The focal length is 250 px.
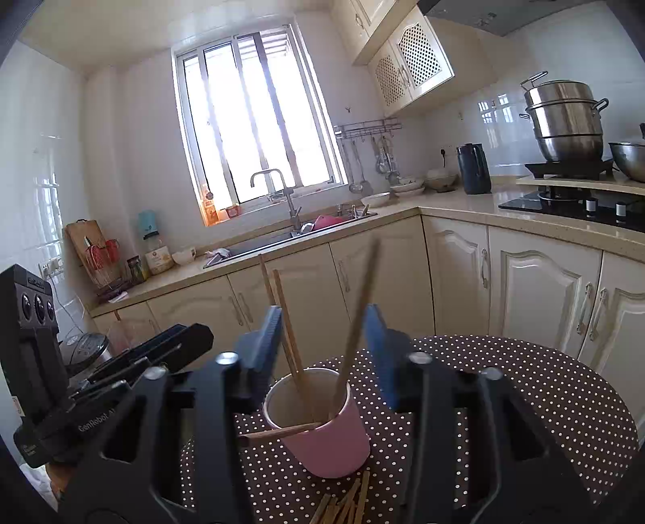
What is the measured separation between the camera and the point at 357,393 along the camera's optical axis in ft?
1.000

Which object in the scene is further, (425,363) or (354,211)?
(354,211)

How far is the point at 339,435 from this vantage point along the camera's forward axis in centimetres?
16.6

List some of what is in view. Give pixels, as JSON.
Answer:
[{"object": "round polka-dot table", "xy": [545, 396]}]

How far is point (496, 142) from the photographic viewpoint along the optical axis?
3.323 ft

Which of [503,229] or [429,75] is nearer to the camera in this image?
[503,229]

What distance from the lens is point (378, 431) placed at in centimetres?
22.9

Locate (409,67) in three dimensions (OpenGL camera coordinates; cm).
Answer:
(46.9, 98.1, -101.5)

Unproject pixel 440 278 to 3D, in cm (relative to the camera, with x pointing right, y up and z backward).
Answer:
(53.4, -13.4, -102.7)

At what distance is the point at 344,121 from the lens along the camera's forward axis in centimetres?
145.9

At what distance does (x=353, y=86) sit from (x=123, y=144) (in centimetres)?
161.2

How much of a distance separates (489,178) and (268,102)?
4.636ft

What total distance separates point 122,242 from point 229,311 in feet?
2.839

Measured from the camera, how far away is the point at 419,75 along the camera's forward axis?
38.73 inches

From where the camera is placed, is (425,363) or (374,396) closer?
(425,363)

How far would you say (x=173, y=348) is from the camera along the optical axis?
0.358ft

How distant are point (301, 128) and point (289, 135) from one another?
99 mm

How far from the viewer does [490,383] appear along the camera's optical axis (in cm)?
6.0
